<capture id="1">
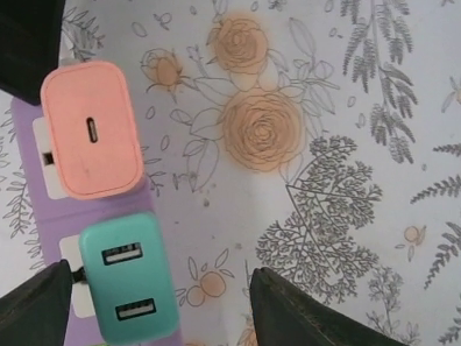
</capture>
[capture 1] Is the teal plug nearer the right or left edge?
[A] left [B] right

[A] left

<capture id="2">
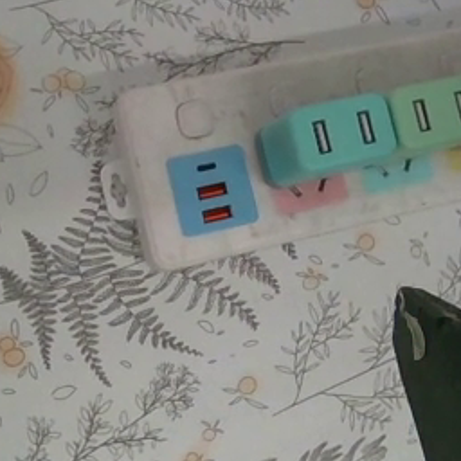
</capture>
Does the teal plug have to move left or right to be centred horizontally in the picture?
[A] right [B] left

[B] left

